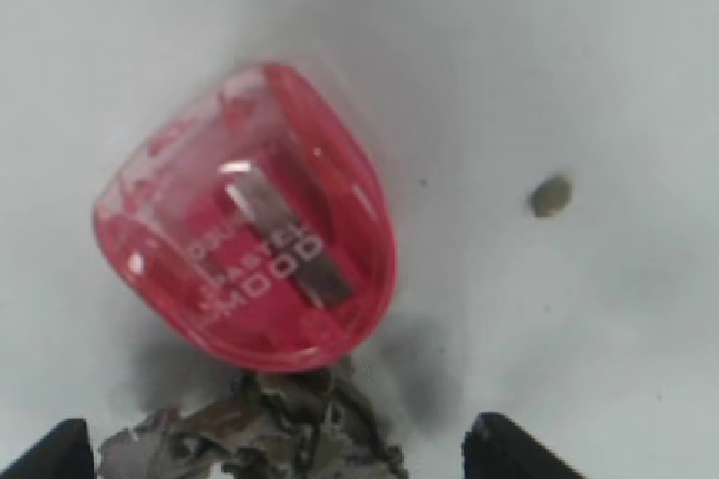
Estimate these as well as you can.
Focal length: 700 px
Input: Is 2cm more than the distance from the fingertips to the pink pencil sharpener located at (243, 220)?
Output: No.
